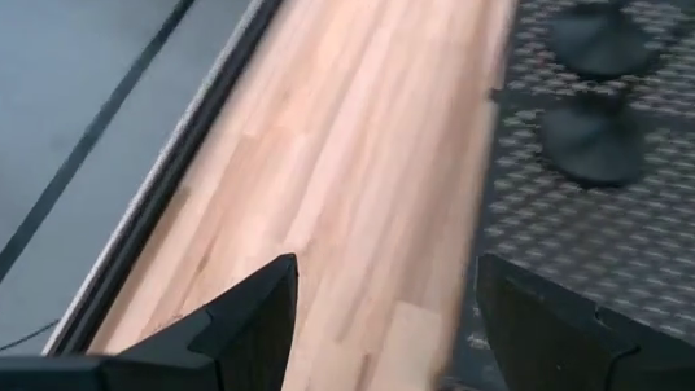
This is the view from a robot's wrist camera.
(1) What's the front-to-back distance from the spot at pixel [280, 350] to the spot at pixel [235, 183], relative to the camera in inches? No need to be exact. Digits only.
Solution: 14
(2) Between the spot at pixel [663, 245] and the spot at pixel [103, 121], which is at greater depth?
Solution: spot at pixel [103, 121]
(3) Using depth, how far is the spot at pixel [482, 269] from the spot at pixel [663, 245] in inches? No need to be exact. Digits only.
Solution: 8
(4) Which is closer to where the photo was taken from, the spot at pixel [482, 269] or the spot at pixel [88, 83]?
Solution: spot at pixel [482, 269]
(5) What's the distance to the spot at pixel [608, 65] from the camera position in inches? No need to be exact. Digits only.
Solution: 11
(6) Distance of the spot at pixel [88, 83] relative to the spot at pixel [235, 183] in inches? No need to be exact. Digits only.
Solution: 65
